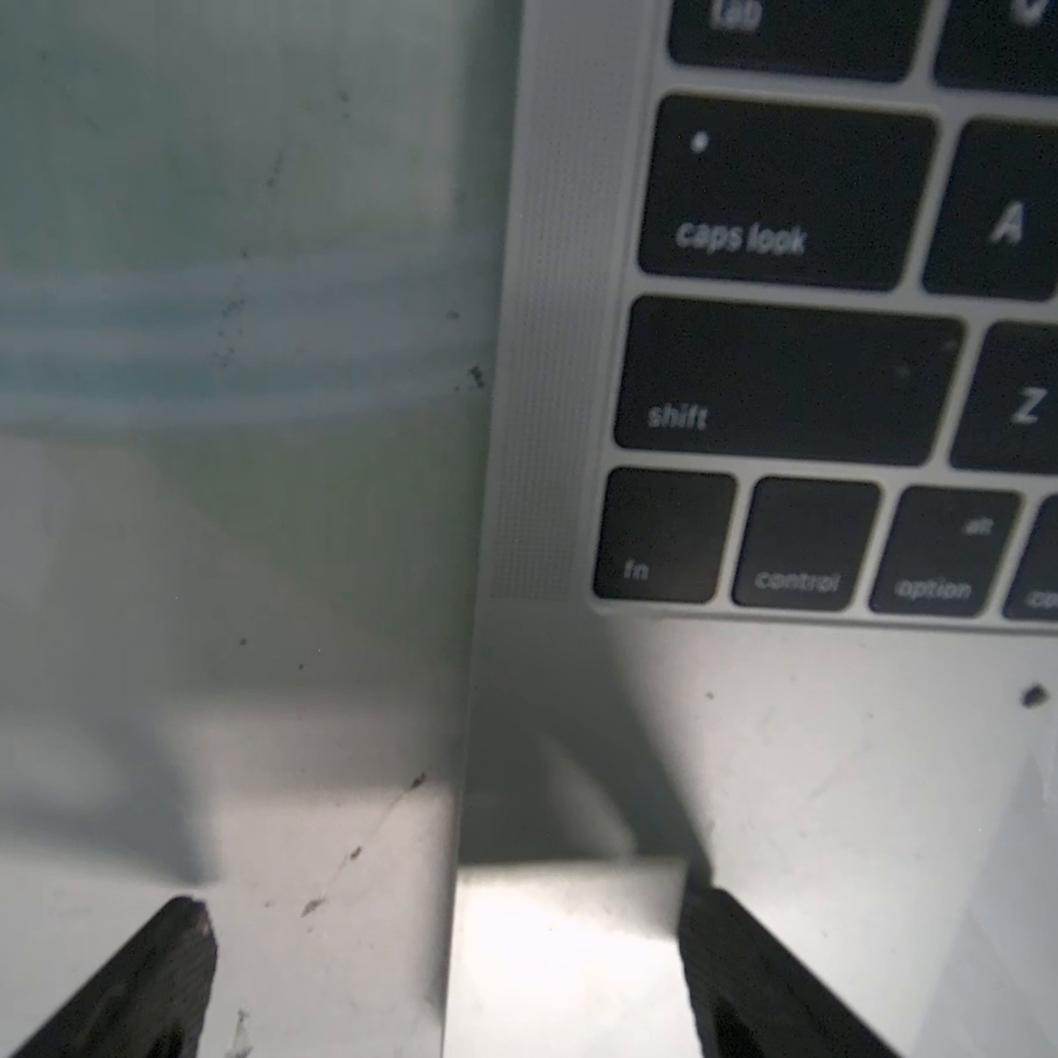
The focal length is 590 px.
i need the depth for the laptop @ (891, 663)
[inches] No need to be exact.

~3 in

